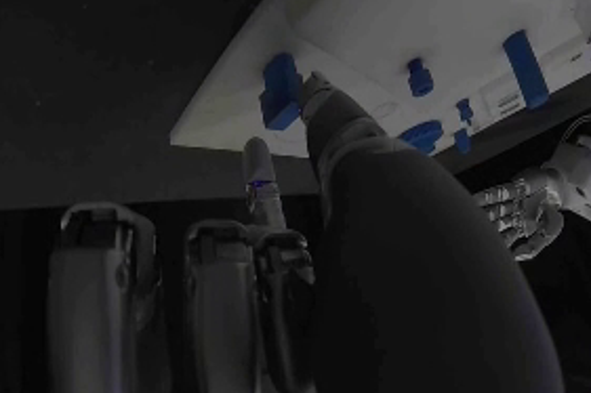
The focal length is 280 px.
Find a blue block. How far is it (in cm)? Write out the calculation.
Pixel: (520, 51)
Edge pixels: (513, 35), (540, 104)
Size in pixels = sqrt((540 - 513)^2 + (104 - 35)^2) = 74 px
Physical size: about 3.8 cm
Distance = focal length * physical size / size in pixels = 280 * 3.8 / 74 = 14.4 cm
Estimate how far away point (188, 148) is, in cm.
19.5
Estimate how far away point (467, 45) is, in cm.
14.4
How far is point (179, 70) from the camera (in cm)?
12.7
